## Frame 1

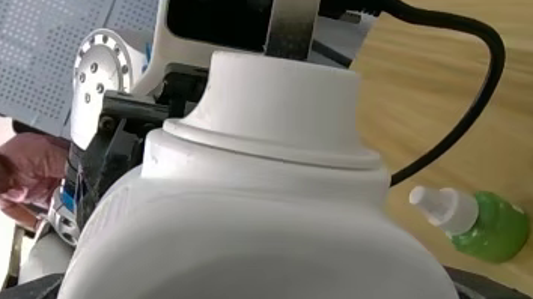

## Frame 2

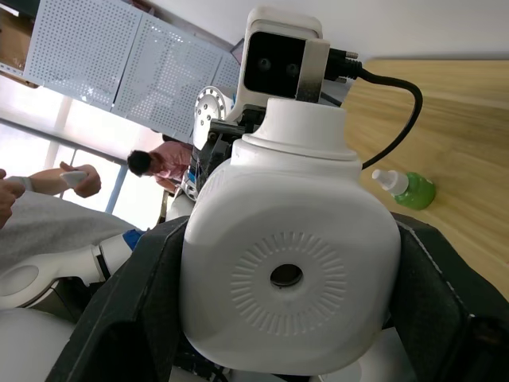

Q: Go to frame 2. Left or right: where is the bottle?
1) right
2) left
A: 1
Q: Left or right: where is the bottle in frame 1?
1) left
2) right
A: 2
